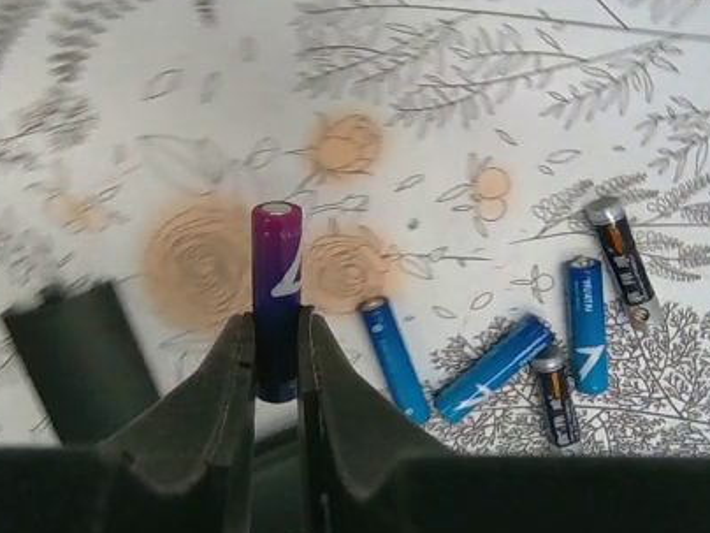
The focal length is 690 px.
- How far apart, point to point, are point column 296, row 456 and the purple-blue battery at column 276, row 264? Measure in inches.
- 4.3 in
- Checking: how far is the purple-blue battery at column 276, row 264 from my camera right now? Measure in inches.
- 5.3 in
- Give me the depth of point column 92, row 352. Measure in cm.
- 21.2 cm
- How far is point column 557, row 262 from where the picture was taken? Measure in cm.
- 21.9 cm
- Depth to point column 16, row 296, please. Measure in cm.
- 20.8 cm
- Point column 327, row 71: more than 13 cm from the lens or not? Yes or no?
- yes
